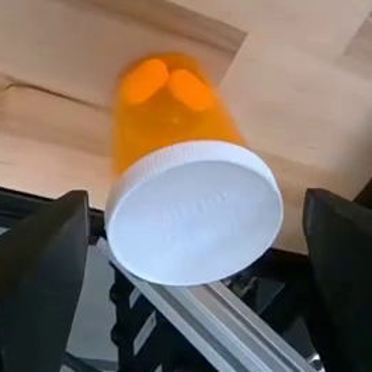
- the white cap at (195, 214) how wide
Give it in cm.
- 4.5 cm.
- Tell me how far into the scene the white cap at (195, 214) sits, measured from the camera. Give it in cm.
- 11.4 cm.
